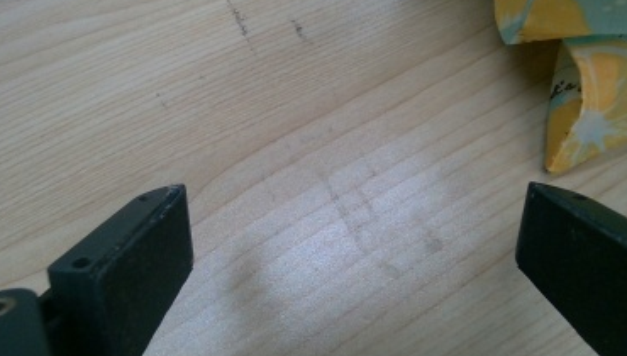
Operator: Tell me the distance from the viewpoint to pixel 421,143.
1) 132 mm
2) 77 mm
Robot: 1
Operator: Tell me the distance from the viewpoint to pixel 55,224.
1) 64 mm
2) 282 mm
3) 134 mm
4) 30 mm
Robot: 3
Operator: Tell me the distance from the viewpoint to pixel 548,29.
1) 115 mm
2) 31 mm
3) 60 mm
Robot: 1
Operator: Tell me the distance from the viewpoint to pixel 31,272.
1) 245 mm
2) 884 mm
3) 129 mm
4) 465 mm
Robot: 3
Operator: Tell me the distance from the viewpoint to pixel 492,172.
1) 236 mm
2) 126 mm
3) 442 mm
Robot: 2
Operator: Tell me the distance from the viewpoint to pixel 624,202.
1) 118 mm
2) 208 mm
Robot: 1
